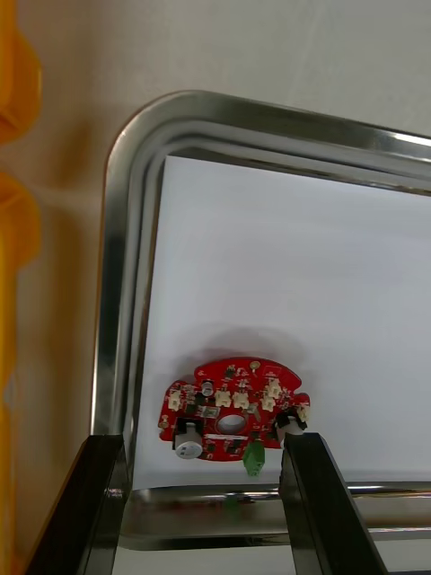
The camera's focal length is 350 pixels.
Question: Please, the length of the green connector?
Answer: 0.8 in

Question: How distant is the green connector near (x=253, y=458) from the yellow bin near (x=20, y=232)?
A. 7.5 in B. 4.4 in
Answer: A

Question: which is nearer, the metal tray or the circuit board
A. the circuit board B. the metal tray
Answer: B

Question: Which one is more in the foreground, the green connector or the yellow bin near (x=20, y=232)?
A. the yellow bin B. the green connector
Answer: A

